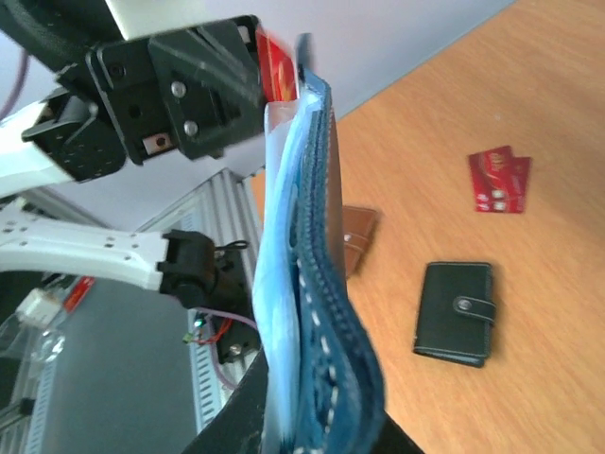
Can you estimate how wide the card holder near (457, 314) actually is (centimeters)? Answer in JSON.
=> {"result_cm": 7.5}
